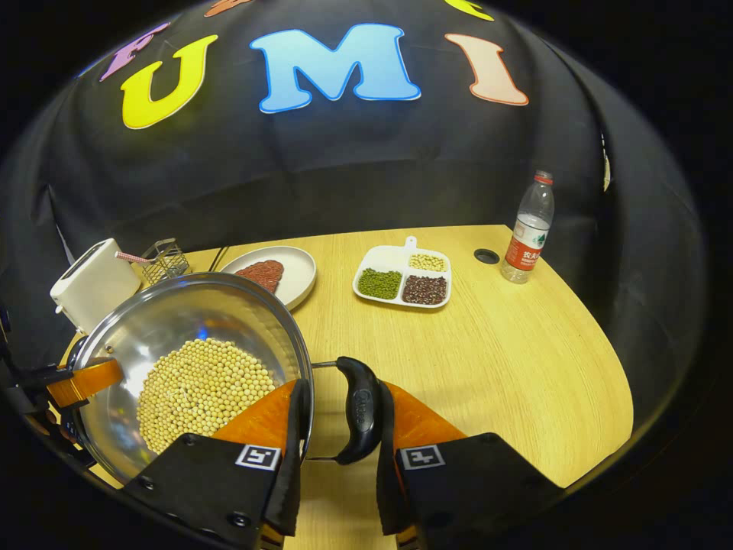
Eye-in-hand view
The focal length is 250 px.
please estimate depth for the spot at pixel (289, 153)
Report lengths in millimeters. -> It's roughly 476 millimeters from the lens.
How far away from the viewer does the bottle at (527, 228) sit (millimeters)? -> That's 331 millimeters.
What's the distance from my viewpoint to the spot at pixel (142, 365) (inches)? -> Looks like 6.6 inches.
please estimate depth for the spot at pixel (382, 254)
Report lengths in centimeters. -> 46.6 centimeters, roughly.
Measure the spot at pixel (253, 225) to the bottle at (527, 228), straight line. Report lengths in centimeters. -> I'd say 61.3 centimeters.
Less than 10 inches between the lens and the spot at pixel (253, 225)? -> no
